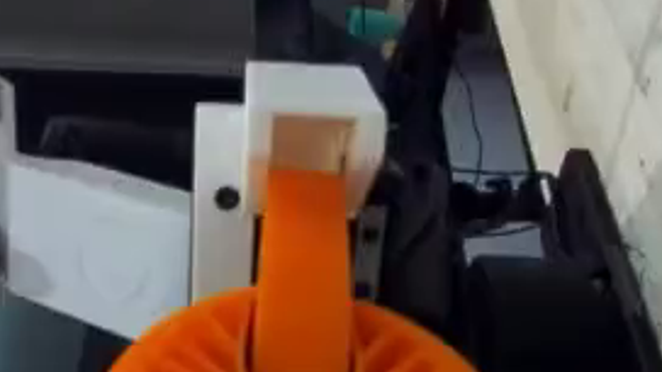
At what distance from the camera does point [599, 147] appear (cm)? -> ~43.4 cm
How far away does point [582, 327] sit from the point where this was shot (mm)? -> ~368 mm
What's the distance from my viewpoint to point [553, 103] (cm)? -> ~51.2 cm
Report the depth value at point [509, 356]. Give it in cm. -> ~36.6 cm
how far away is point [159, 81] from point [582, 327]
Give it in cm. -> ~183.4 cm
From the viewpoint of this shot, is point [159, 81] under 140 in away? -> Yes
